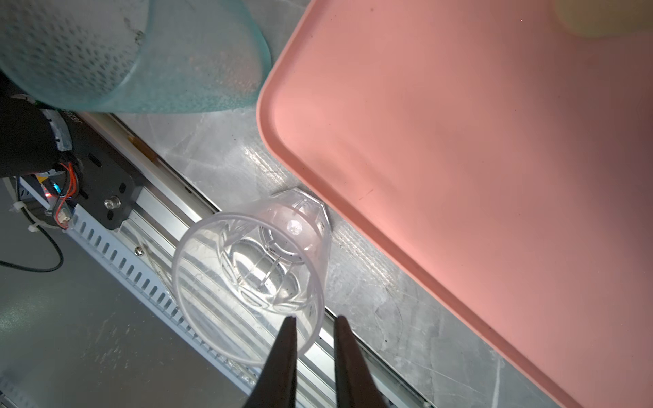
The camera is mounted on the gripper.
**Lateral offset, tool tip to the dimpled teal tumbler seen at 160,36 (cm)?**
Left: 5.1 centimetres

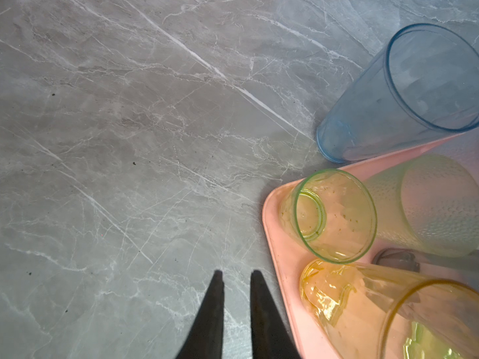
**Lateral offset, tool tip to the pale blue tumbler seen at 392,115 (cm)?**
Right: 11.0 centimetres

